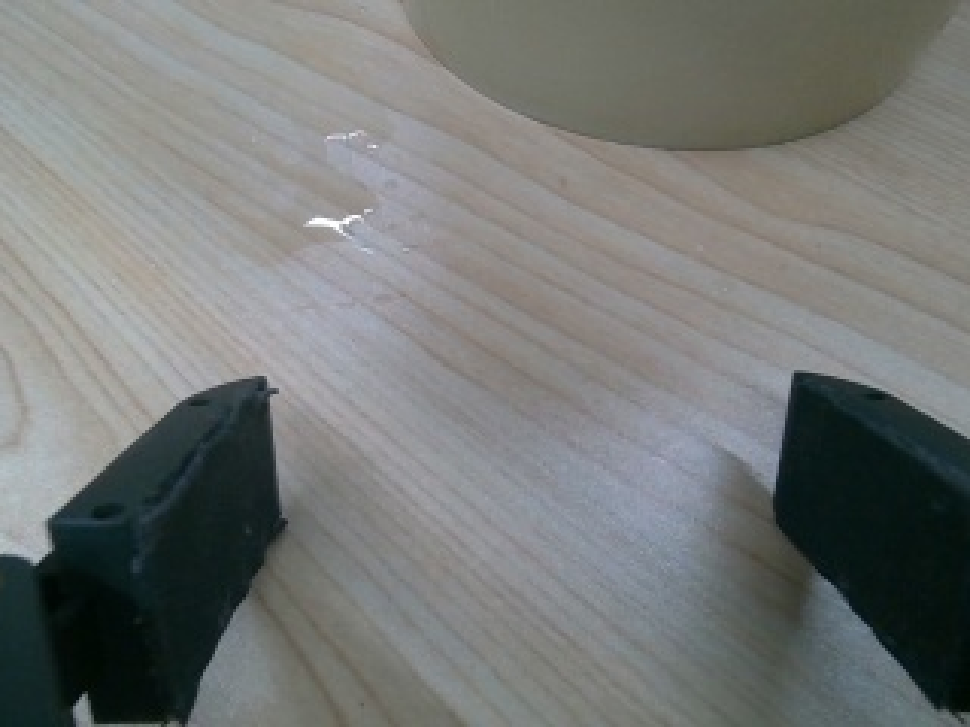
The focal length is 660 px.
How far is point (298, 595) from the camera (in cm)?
9.6
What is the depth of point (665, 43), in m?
0.12
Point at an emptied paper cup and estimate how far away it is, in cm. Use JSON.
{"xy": [674, 74], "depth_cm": 12.5}
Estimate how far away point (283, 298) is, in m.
0.12
